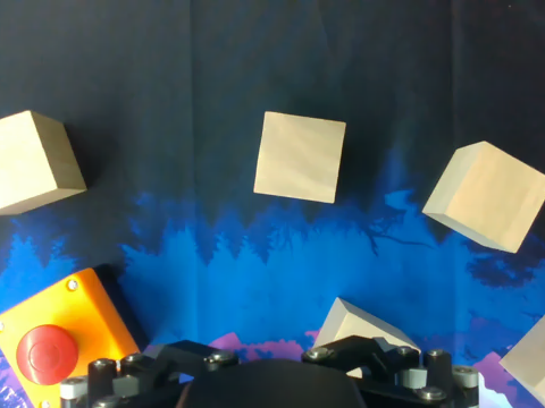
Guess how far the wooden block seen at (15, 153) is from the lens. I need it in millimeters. approx. 357 millimeters
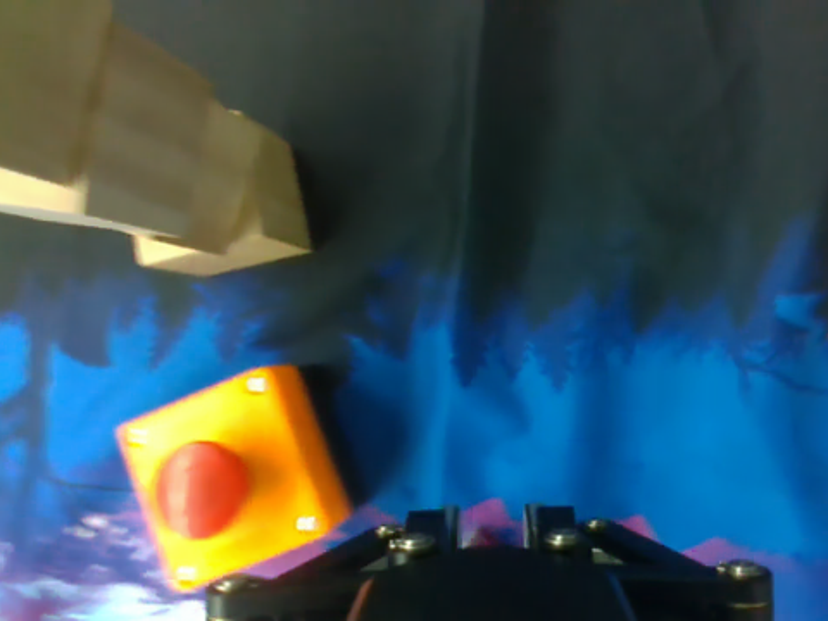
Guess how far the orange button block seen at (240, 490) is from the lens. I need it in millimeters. approx. 319 millimeters
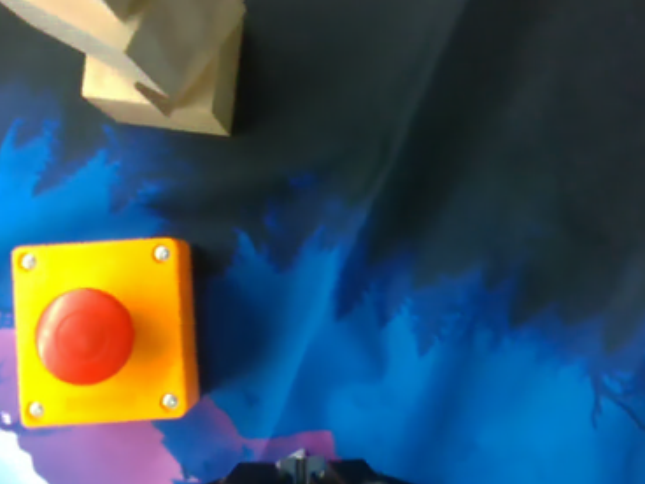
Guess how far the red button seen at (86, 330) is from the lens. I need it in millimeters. approx. 323 millimeters
